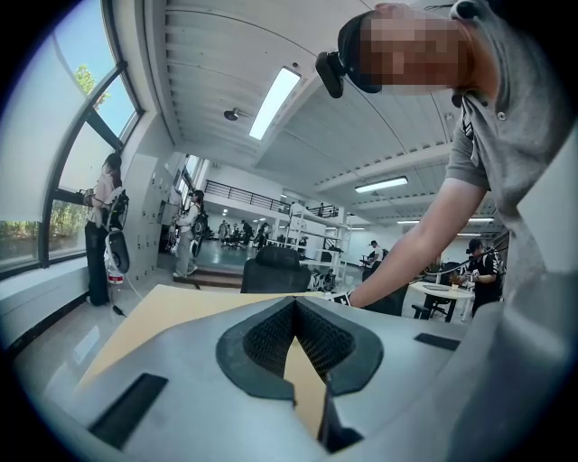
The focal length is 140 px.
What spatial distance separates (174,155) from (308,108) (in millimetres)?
3165

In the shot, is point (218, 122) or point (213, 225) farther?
point (213, 225)

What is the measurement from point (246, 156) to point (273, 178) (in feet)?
2.973

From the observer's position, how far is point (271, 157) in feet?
9.617

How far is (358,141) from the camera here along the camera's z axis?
1957mm

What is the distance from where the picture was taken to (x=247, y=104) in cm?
153.8

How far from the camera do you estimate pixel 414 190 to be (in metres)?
2.846

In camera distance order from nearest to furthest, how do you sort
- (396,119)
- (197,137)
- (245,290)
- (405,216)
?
(245,290) < (396,119) < (197,137) < (405,216)

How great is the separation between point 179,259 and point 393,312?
3198mm

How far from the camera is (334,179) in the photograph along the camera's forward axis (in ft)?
11.098

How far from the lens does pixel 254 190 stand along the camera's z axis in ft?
16.221

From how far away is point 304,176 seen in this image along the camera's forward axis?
360.5 centimetres

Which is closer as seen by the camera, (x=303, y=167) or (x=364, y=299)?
(x=364, y=299)

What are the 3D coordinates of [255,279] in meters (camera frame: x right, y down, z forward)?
(-0.283, 0.396, 1.013)

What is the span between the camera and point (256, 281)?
1.006 meters

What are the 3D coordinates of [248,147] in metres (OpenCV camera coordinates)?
(-0.927, -1.772, 2.653)

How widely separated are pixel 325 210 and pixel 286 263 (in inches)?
164.98
